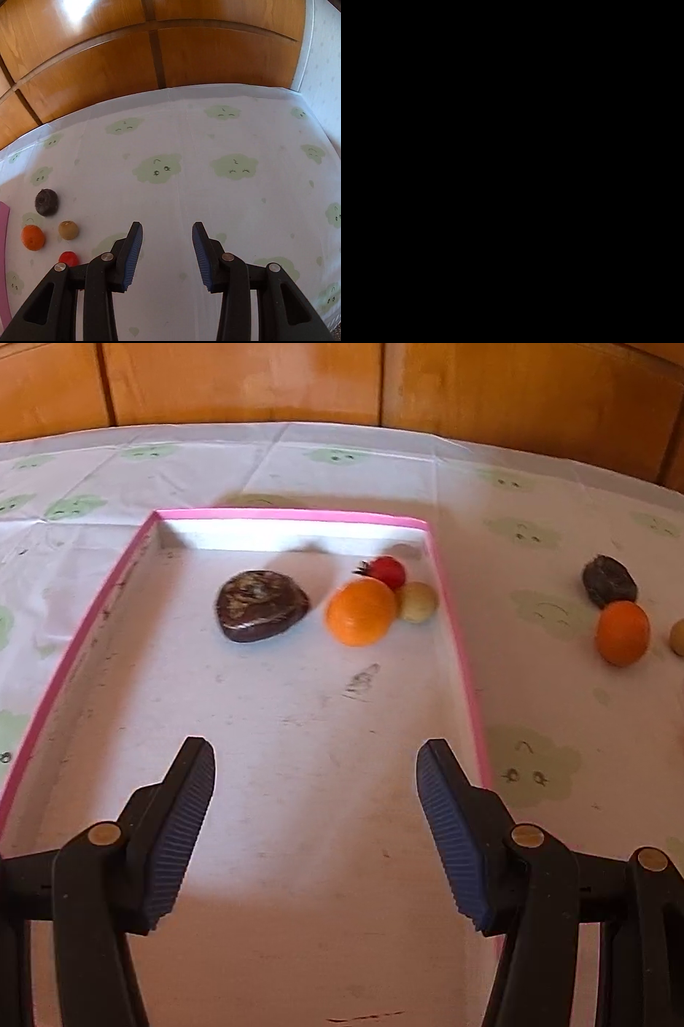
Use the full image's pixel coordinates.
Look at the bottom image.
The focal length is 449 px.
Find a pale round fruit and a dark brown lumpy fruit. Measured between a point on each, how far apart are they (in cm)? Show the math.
Pale round fruit: pixel (418, 602), depth ≈ 23.8 cm
Dark brown lumpy fruit: pixel (259, 606), depth ≈ 22.6 cm
Gap in the image plane ≈ 8.4 cm
Depth gap = 23.8 - 22.6 = 1.2 cm
Total distance = sqrt(gap in the image plane^2 + depth gap^2) = sqrt(8.4^2 + 1.2^2) = 8.5 cm
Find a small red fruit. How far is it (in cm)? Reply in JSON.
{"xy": [388, 570], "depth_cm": 25.3}
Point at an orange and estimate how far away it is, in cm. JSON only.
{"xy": [360, 613], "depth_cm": 22.2}
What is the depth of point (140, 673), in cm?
22.2
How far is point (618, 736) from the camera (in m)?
0.198
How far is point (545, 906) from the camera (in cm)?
5.5
